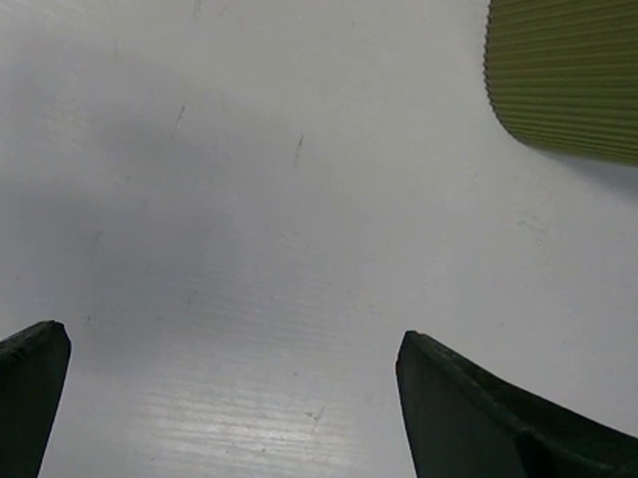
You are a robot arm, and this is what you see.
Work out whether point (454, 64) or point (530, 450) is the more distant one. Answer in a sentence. Point (454, 64) is further.
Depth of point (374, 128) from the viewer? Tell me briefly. Maybe 33.1 cm.
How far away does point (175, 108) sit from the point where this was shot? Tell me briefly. Depth: 28.0 cm.
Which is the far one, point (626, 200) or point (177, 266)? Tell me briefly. Probably point (626, 200).
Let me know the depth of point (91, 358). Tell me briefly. Maybe 28.4 cm.
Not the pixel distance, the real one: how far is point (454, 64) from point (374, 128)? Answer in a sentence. I get 5.9 cm.
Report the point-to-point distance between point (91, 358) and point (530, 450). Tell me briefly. Just about 24.5 cm.
